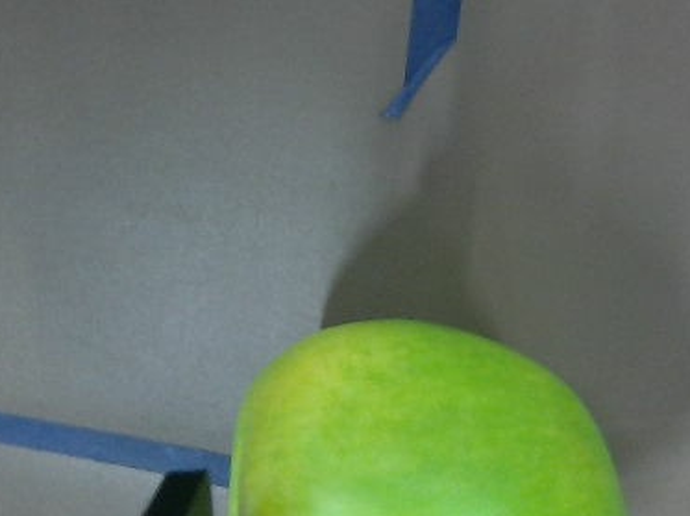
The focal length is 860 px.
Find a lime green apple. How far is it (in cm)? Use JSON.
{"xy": [424, 476], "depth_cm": 16.1}
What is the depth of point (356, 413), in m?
0.17
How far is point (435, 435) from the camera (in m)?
0.17
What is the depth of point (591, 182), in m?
0.18
